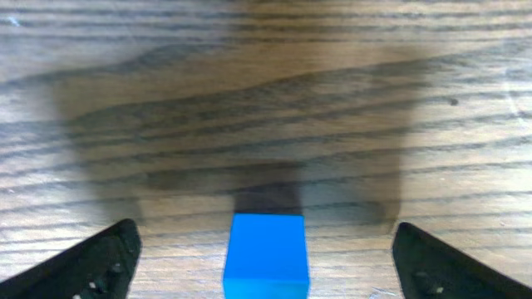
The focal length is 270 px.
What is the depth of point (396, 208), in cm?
9.5
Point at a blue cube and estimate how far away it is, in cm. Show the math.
Location: (267, 254)
Opposite edges: (227, 256), (307, 256)
Size in the image = 307 - 227 = 80 px
Real size ≈ 2.5 cm
Distance from the camera = focal length × real size / size in the image = 270 × 2.5 / 80 = 8.4 cm
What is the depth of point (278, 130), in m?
0.080
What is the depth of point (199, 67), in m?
0.071
